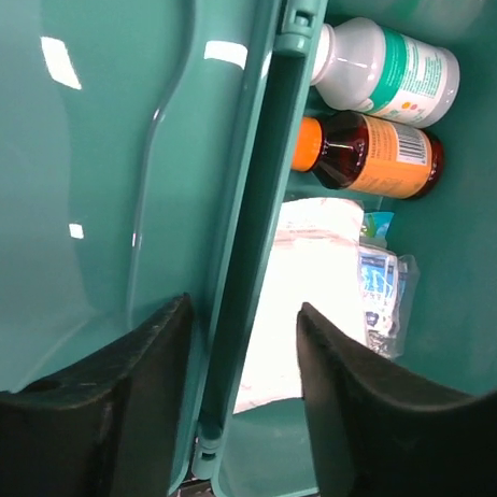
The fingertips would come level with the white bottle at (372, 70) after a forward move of 12.2cm.
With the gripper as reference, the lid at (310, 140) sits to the right.
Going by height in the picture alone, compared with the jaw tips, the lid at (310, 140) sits higher.
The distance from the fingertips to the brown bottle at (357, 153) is 12.1cm.
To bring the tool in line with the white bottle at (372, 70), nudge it right.
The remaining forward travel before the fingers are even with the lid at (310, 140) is 10.5cm.
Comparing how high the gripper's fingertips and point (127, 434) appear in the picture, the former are higher.
